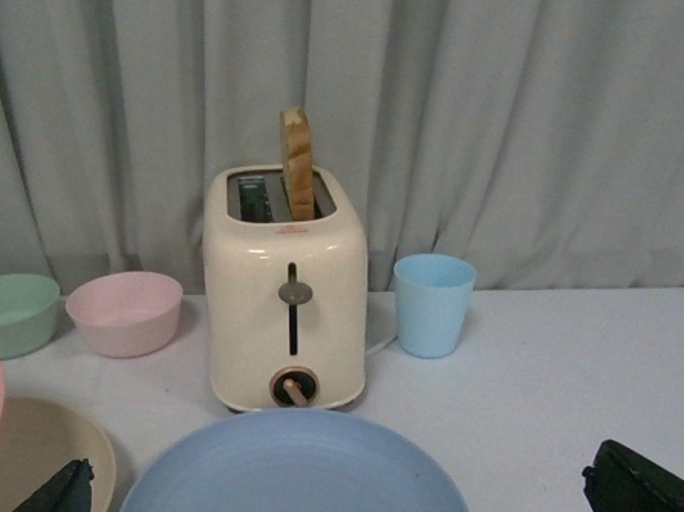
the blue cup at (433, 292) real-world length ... 0.104 m
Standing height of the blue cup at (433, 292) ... 0.081 m
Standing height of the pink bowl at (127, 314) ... 0.044 m
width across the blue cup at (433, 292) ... 0.065 m
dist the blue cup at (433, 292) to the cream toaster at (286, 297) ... 0.180 m
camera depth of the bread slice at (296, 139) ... 0.491 m
